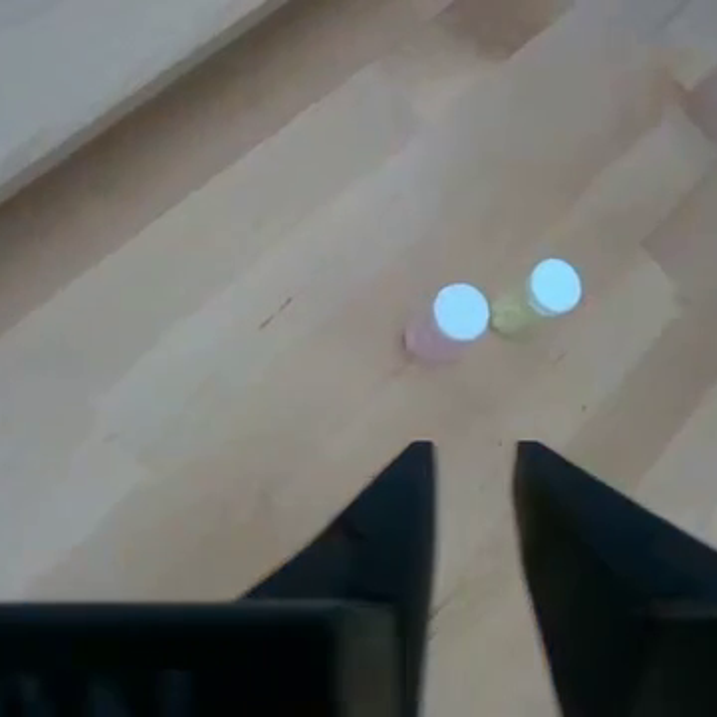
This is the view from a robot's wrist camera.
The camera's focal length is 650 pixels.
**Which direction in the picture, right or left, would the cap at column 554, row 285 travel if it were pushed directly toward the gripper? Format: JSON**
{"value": "left"}

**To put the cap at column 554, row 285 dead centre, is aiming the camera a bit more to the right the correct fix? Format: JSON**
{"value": "yes"}

